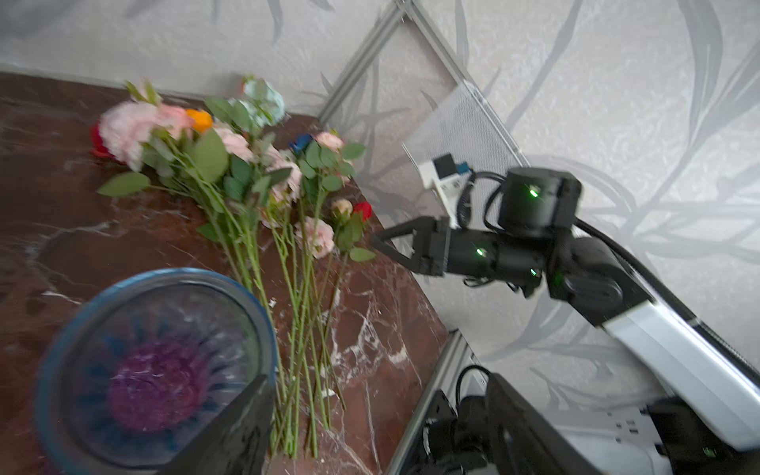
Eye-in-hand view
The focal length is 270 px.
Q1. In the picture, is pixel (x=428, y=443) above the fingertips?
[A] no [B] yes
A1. A

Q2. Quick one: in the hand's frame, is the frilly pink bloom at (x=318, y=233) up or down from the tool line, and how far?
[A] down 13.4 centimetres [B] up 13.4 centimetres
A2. A

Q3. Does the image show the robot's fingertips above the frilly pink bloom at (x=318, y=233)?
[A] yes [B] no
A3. B

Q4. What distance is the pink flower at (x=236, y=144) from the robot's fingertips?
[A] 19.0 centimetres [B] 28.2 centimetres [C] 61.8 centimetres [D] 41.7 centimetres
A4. D

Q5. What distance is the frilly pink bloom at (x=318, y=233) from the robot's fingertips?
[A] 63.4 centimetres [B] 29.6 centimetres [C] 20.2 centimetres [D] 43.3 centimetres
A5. D

